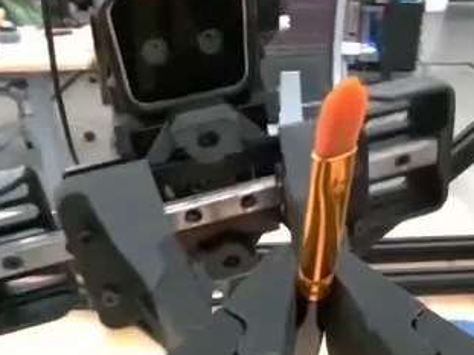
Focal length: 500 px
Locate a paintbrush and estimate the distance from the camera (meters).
(325, 191), 0.083 m
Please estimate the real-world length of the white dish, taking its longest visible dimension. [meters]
I can't see the white dish here.
